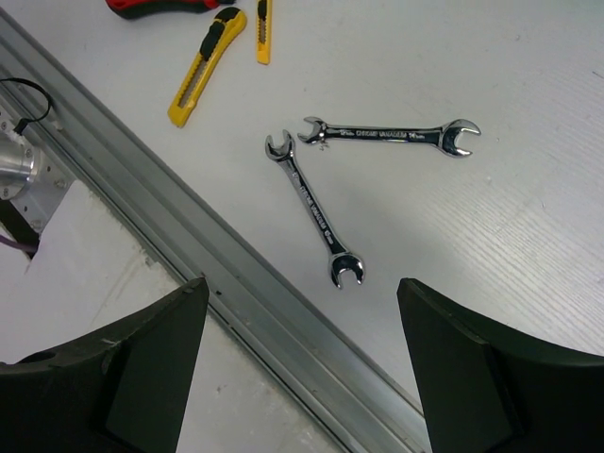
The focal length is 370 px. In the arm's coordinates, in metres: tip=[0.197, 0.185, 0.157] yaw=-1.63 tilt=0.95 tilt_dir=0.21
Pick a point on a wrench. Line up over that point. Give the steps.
Wrench: at (343, 261)
Spot straight below the gripper: (376, 268)
Offset right in the picture ≈ -0.028 m
Offset up in the picture ≈ 0.005 m
Picture right, in the arm's axes = (cos(yaw), sin(yaw)) = (cos(-1.63), sin(-1.63)) = (-0.059, -0.998)
Picture up, in the arm's axes = (-sin(yaw), cos(yaw)) = (0.998, -0.059)
Move = offset right × picture right + offset up × picture up = -0.028 × (-0.059, -0.998) + 0.005 × (0.998, -0.059) = (0.007, 0.028) m
Target = tip + move = (0.197, 0.185) + (0.007, 0.028) = (0.204, 0.213) m
Distance to move = √(0.007² + 0.028²) = 0.029 m
Lined up to begin with (within 0.02 m)? 0.029 ≥ 0.02, so no
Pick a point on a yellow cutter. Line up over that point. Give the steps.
Yellow cutter: at (229, 21)
Spot straight below the gripper: (376, 268)
Offset right in the picture ≈ -0.132 m
Offset up in the picture ≈ 0.237 m
Picture right, in the arm's axes = (cos(yaw), sin(yaw)) = (cos(-1.63), sin(-1.63)) = (-0.059, -0.998)
Picture up, in the arm's axes = (-sin(yaw), cos(yaw)) = (0.998, -0.059)
Move = offset right × picture right + offset up × picture up = -0.132 × (-0.059, -0.998) + 0.237 × (0.998, -0.059) = (0.244, 0.118) m
Target = tip + move = (0.197, 0.185) + (0.244, 0.118) = (0.441, 0.303) m
Distance to move = √(0.244² + 0.118²) = 0.271 m
Lined up to begin with (within 0.02 m)? 0.271 ≥ 0.02, so no
